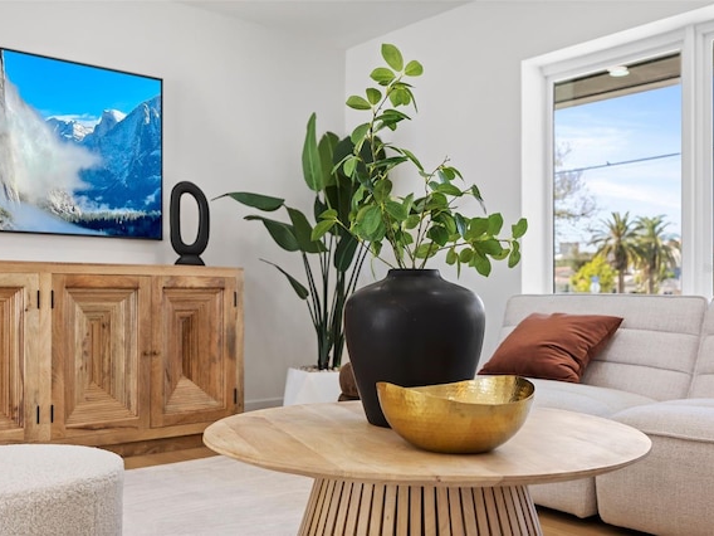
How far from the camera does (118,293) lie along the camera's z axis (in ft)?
10.7

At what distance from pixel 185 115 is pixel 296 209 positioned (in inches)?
32.2

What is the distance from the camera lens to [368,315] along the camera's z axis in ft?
4.92

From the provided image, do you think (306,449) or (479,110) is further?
(479,110)

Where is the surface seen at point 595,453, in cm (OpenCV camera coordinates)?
(41, 32, 127)

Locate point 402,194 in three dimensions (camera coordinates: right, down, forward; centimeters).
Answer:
(27, -44, 445)

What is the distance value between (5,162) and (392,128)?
2355 mm

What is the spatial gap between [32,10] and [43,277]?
1379 millimetres

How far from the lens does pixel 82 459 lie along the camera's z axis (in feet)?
5.77

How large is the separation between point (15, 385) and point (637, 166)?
291 centimetres

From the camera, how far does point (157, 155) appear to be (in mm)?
3883

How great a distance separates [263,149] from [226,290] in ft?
3.64

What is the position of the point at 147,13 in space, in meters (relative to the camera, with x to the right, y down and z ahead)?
(-1.11, -1.35, 3.93)

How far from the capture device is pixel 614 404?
2.52 m

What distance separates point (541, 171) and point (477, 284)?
2.23 ft

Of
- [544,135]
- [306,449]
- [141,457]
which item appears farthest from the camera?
[544,135]

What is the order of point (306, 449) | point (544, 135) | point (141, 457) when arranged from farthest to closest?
1. point (544, 135)
2. point (141, 457)
3. point (306, 449)

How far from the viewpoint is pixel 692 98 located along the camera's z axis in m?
3.30

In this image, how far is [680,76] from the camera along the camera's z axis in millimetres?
3378

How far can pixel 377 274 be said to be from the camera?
4585 mm

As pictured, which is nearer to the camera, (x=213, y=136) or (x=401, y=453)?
(x=401, y=453)

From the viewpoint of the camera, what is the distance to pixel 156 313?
3.37 metres

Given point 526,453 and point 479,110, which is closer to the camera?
point 526,453
